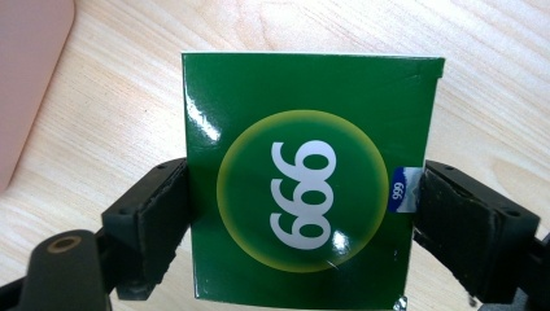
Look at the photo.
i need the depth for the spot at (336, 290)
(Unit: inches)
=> 3.6 inches or so.
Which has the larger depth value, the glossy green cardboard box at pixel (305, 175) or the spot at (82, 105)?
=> The spot at (82, 105) is farther.
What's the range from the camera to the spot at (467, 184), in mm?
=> It's about 74 millimeters away.
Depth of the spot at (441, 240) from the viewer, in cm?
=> Roughly 7.8 centimeters.
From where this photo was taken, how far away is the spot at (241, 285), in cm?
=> 9.5 centimeters, roughly.
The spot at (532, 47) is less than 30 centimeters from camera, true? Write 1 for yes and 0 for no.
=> 1
